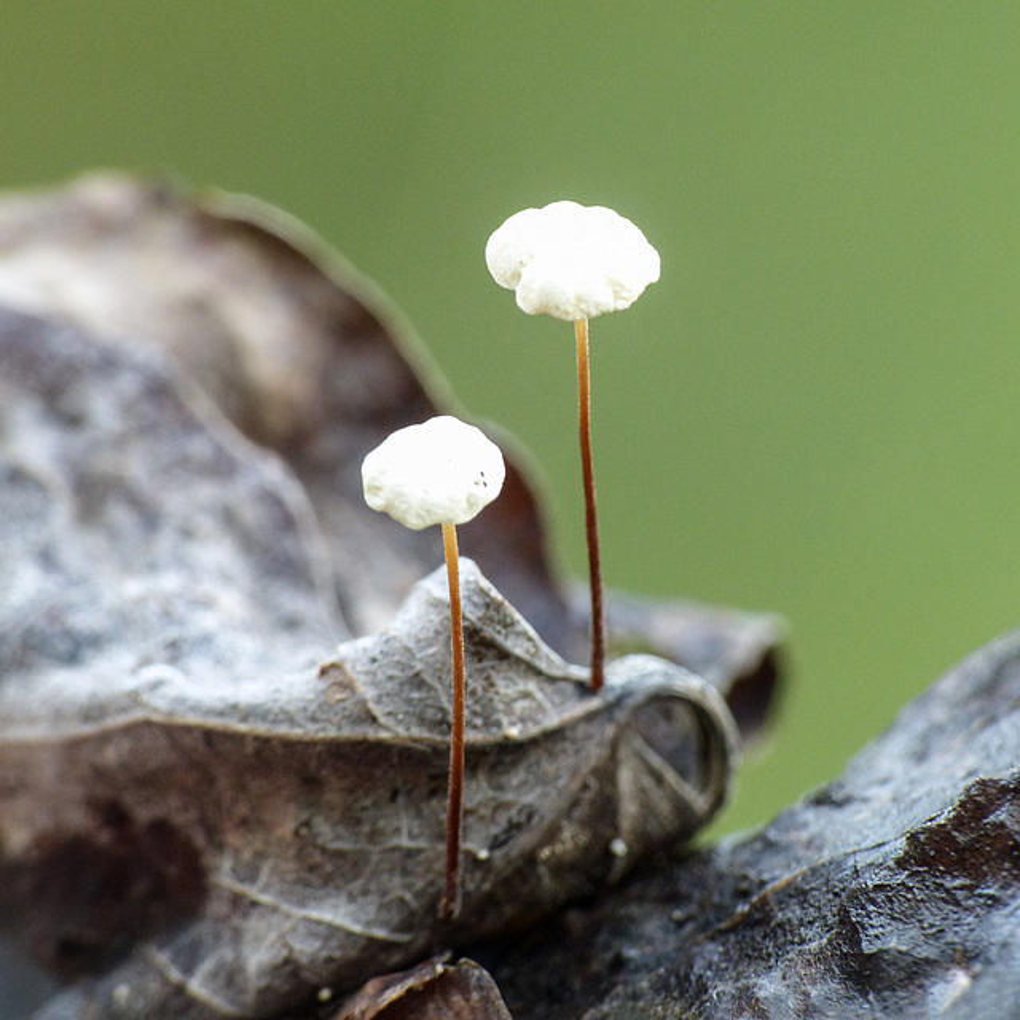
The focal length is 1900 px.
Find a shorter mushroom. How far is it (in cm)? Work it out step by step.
Location: (448, 501)
Opposite edges: (434, 419), (453, 917)
Span in the image = √((453 − 434)² + (917 − 419)²) = 498 px
Actual span ≈ 1.9 cm
Distance = focal length × actual span ÷ span in the image = 1900 × 1.9 ÷ 498 = 7.2 cm
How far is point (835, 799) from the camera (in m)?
0.086
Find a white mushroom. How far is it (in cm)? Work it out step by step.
Location: (576, 292)
Opposite edges: (566, 201), (600, 684)
Span in the image = √((600 − 566)² + (684 − 201)²) = 484 px
Actual span ≈ 2.0 cm
Distance = focal length × actual span ÷ span in the image = 1900 × 2.0 ÷ 484 = 7.9 cm
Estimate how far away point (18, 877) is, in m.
0.092
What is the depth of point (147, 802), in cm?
8.6
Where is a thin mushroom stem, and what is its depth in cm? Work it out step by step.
Location: (456, 732)
Opposite edges: (453, 525), (453, 917)
Span in the image = 917 − 525 = 392 px
Actual span ≈ 1.6 cm
Distance = focal length × actual span ÷ span in the image = 1900 × 1.6 ÷ 392 = 7.8 cm
